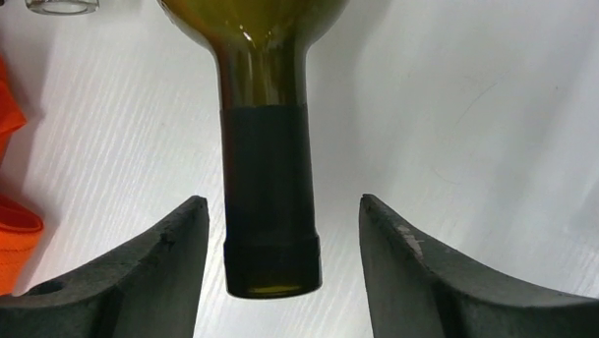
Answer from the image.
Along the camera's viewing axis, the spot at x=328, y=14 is 132 millimetres out.
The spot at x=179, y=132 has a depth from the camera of 218 millimetres.
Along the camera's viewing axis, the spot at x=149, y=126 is 219 millimetres out.
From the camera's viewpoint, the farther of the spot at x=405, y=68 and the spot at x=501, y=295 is the spot at x=405, y=68.
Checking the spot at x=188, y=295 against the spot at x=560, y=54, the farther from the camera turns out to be the spot at x=560, y=54.
